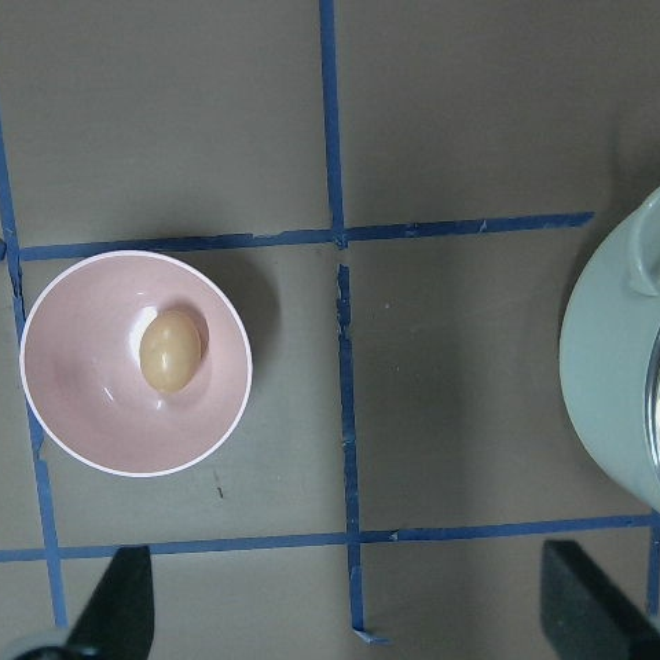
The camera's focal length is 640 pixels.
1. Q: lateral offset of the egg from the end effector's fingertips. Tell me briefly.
For the egg: 9.8 centimetres to the left.
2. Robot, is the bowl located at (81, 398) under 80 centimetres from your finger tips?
Yes
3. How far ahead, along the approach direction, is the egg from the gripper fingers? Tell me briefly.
Still 28.0 centimetres.
